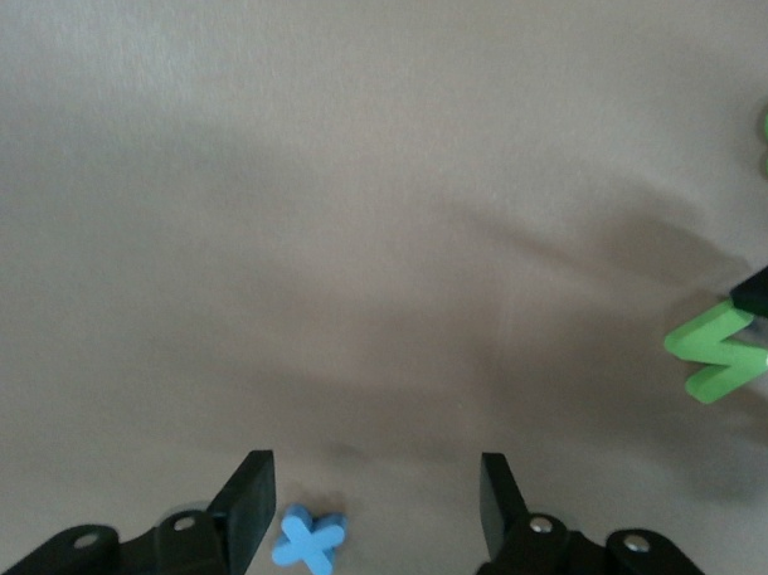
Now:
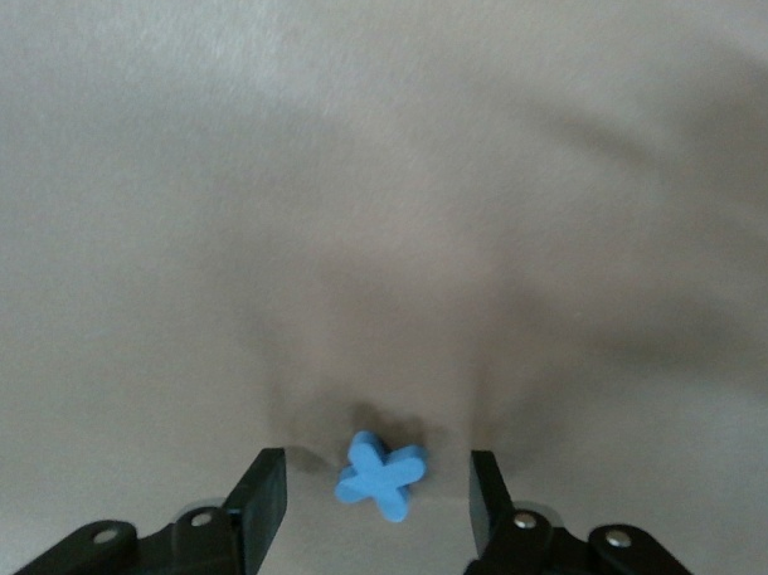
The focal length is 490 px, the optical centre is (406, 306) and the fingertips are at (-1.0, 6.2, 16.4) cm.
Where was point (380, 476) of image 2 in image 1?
[309, 542]
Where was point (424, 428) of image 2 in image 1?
[344, 499]
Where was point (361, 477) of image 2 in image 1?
[293, 543]
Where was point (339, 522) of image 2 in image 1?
out of view
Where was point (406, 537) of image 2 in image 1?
out of view
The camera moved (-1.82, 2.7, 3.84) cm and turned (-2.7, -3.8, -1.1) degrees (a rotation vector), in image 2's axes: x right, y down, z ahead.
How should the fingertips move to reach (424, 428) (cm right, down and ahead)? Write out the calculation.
In image 1: (344, 499)
Lens distortion: small
Without the rotation = (344, 499) rotated by (2.7, 3.8, 1.1) degrees = (374, 471)
Disparity in x = 374 - 424 = -50 px
Pixels from centre = 374 - 406 = -32 px
Depth = (focal length * move right - pixels from centre * move ahead) / disparity = (490 * (-1.82) - (-32) * 3.84) / (-50) = (-891.8 - (-122.88)) / (-50) = -768.92 / (-50) = 15.4 cm
Right of the camera = (x - centre x) * depth / focal length = (424 - 406) * 15.4 / 490 = 0.6 cm
Down from the camera = (y - centre y) * depth / focal length = (428 - 306) * 15.4 / 490 = 3.8 cm
From the fingertips = (right, down, depth) - fingertips = (0.6, 3.8, 15.4) - (-1.0, 6.2, 16.4) = (1.6, -2.4, -1.0) cm
Between the fingers? no
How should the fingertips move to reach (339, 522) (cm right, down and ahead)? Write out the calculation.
In image 1: out of view, so can't triangulate
Depth by eye ≈ 16.2 cm
Right of the camera = (x - centre x) * depth / focal length = (339 - 406) * 16.2 / 490 = -2.2 cm
Down from the camera = (y - centre y) * depth / focal length = (522 - 306) * 16.2 / 490 = 7.1 cm
From the fingertips = (right, down, depth) - fingertips = (-2.2, 7.1, 16.2) - (-1.0, 6.2, 16.4) = (-1.2, 0.9, -0.2) cm
Between the fingers? yes
